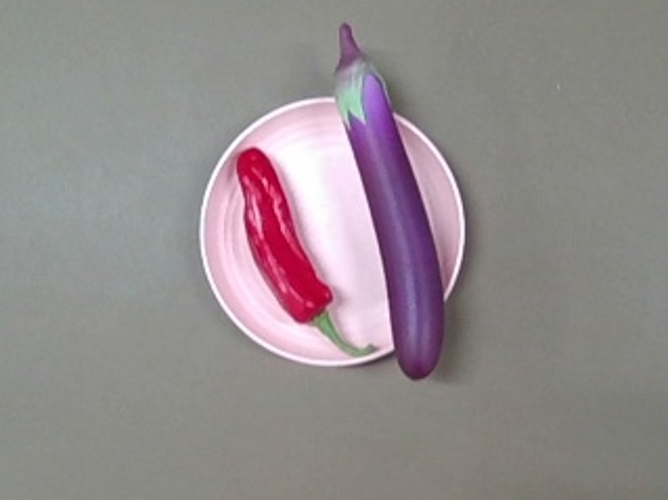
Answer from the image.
The range from the camera to point [491, 296] is 61.9cm.
Along the camera's viewing axis, the pink plate seen at [340, 157] is 63.3cm out.
The distance between the lens and point [415, 266] is 56.0cm.
The real-world distance between point [78, 157] and the pink plate seen at [340, 157] is approximately 20.8cm.
The distance between the lens and point [340, 15] is 64.5cm.
